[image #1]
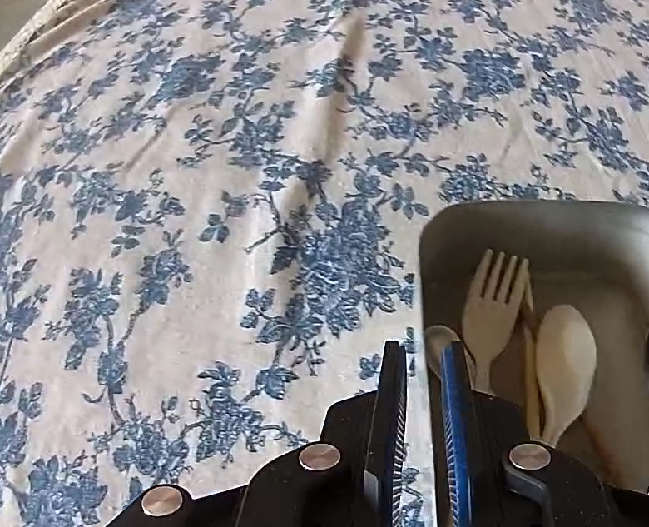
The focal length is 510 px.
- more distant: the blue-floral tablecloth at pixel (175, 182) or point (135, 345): The blue-floral tablecloth at pixel (175, 182).
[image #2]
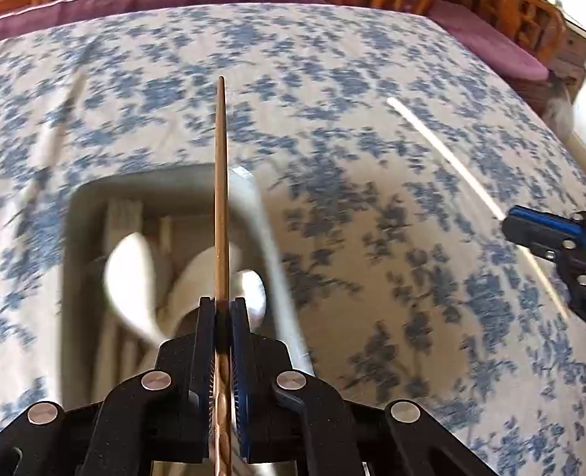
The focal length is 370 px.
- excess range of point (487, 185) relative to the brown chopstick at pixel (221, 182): 21 centimetres.
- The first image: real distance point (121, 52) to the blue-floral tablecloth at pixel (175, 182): 19 centimetres.
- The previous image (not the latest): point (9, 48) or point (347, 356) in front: Point (347, 356).
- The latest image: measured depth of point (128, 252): 19 centimetres.
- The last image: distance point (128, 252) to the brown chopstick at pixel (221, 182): 8 centimetres.
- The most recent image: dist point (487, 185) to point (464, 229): 8 centimetres.
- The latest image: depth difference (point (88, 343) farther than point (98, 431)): 13 centimetres.
